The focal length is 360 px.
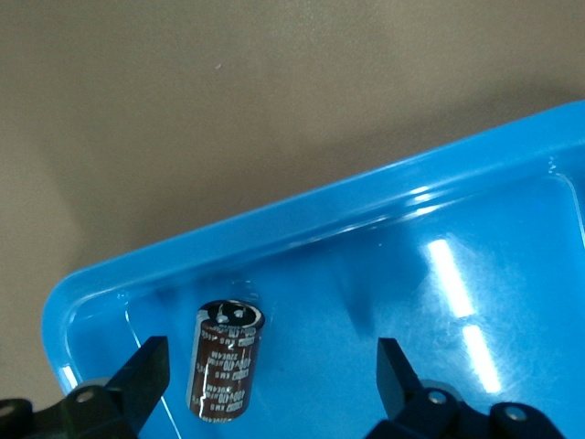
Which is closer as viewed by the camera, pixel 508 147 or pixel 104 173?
pixel 508 147

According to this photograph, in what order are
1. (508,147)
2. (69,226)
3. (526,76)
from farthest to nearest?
(69,226) → (526,76) → (508,147)

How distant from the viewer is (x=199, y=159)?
165mm

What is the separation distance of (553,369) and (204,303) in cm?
16.2

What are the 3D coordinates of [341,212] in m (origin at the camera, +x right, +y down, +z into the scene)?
(0.016, -0.004, 0.127)

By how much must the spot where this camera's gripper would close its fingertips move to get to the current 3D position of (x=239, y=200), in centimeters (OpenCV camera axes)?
(-1.6, -7.3, 0.1)

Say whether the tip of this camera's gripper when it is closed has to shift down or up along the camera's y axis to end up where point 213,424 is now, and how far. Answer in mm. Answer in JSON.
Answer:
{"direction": "down", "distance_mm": 46}

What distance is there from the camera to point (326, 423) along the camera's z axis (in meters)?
0.178

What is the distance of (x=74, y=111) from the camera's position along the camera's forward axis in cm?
17.0

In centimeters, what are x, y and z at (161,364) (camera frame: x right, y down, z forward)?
(-5.5, 5.8, 14.4)

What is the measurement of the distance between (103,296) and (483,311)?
0.167 m

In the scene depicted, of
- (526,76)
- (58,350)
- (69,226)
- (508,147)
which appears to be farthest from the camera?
(69,226)

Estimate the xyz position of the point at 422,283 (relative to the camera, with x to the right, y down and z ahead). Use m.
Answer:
(0.056, 0.027, 0.156)

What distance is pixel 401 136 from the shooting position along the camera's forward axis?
0.149 metres

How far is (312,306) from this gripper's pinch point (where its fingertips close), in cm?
2.9

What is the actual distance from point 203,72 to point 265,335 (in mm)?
126

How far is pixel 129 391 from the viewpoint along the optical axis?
117mm

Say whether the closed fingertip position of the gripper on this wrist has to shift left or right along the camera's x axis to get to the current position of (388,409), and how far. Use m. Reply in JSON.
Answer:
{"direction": "right", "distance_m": 0.045}

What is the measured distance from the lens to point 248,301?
0.562ft

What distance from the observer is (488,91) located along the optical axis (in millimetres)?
141

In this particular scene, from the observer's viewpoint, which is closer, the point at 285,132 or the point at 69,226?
the point at 285,132

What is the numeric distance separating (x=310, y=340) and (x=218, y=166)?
9.3cm

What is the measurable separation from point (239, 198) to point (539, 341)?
5.81 inches

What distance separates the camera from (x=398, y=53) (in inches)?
5.65

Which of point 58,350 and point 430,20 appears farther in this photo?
point 58,350

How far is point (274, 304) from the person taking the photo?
0.169 meters

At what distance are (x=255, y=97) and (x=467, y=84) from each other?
88mm
